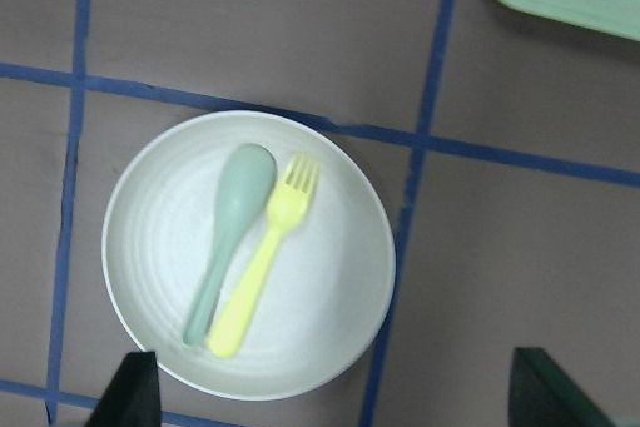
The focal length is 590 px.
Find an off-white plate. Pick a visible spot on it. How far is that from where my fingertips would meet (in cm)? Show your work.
Where the fingertips would meet: at (332, 361), depth ~ 15.9 cm
Off-white plate: at (326, 296), depth ~ 42.6 cm
Ahead = object depth - fingertip depth = 42.6 - 15.9 = 26.7 cm
Right of the fingertips ~ 1.4 cm
Down from the fingertips ~ 1.7 cm
Total distance = sqrt(ahead**2 + right**2 + down**2) = sqrt(26.7**2 + 1.4**2 + 1.7**2) = 26.8 cm
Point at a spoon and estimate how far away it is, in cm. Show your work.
Location: (248, 174)
Edge pixels: (184, 329), (261, 146)
Span in the image = sqrt((261 - 184)**2 + (329 - 146)**2) = 199 px
Real span ~ 14.3 cm
Depth = focal length * real span / span in the image = 590 * 14.3 / 199 = 42.4 cm
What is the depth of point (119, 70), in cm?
39.8
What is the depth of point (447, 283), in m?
0.42
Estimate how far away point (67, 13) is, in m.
0.39
